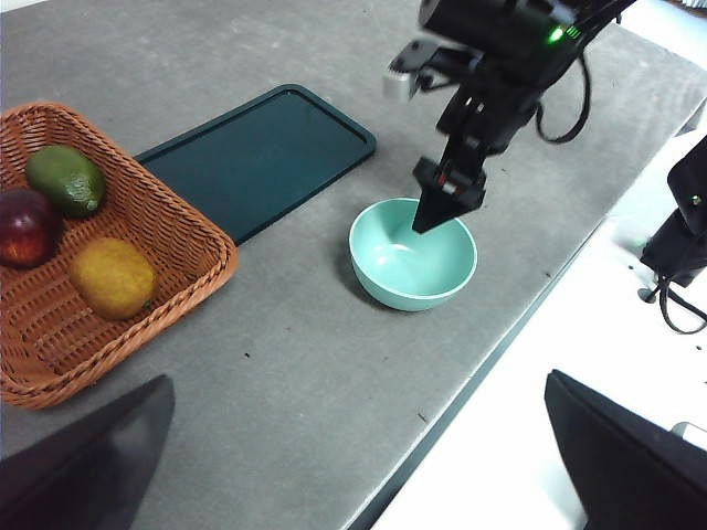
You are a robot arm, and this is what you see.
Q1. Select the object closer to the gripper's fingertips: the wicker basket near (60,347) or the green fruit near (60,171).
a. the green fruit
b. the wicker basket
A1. b

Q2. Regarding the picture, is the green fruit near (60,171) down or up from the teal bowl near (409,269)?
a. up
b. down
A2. a

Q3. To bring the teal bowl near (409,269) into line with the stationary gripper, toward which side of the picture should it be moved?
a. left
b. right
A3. a

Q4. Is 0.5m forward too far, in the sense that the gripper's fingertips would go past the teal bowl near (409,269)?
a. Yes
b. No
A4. a

